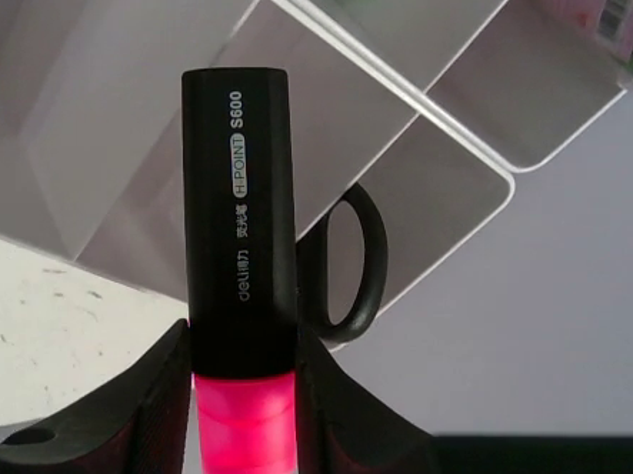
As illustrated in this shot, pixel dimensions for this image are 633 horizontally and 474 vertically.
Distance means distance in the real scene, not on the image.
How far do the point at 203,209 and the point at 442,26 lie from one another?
76 mm

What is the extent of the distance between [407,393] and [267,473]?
45.8 centimetres

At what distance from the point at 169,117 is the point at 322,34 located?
4.2 cm

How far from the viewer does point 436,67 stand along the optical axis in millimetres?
147

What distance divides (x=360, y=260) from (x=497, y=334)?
0.36 m

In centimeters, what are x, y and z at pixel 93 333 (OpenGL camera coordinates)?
(-15.6, -6.8, -37.8)

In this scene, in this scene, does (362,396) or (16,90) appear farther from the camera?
(16,90)

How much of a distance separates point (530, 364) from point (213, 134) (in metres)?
0.45

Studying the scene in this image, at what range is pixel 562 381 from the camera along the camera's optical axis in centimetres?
49.1

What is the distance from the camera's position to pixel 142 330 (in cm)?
41.4

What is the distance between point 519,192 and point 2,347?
17.26 inches

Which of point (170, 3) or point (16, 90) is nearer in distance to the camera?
point (170, 3)

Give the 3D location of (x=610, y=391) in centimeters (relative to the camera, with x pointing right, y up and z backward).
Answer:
(24.0, -12.7, -47.1)

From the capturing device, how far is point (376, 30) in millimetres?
156

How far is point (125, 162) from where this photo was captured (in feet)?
0.48

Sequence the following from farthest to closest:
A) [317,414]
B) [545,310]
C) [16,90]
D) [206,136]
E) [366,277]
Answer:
[545,310], [16,90], [366,277], [206,136], [317,414]

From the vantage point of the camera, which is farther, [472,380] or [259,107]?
[472,380]

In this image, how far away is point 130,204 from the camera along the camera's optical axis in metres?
0.19

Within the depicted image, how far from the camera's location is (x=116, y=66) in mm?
150

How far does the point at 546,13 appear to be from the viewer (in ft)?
0.51

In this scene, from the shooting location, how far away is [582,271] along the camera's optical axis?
0.49m

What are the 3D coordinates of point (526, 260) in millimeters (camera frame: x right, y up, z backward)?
(186, -22, -515)

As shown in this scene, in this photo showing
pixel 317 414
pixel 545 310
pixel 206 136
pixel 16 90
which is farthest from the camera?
pixel 545 310
